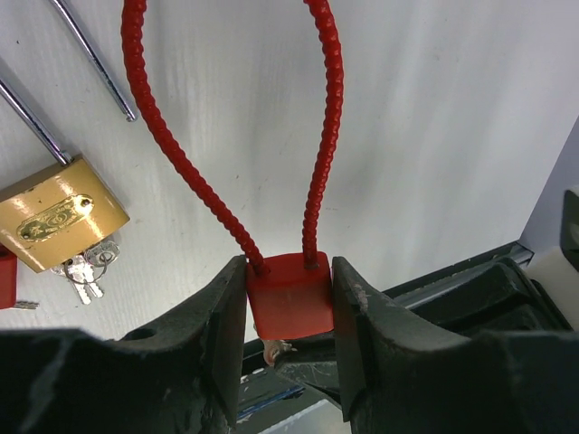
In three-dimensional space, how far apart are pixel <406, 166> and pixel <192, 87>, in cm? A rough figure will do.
I get 21 cm.

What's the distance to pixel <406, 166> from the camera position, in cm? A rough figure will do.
33 cm from the camera.

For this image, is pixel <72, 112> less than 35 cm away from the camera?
yes

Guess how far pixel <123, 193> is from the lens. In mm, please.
Around 209 mm.

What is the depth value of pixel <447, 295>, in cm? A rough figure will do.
Approximately 18 cm.

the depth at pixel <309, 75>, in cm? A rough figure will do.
Estimated at 23 cm.

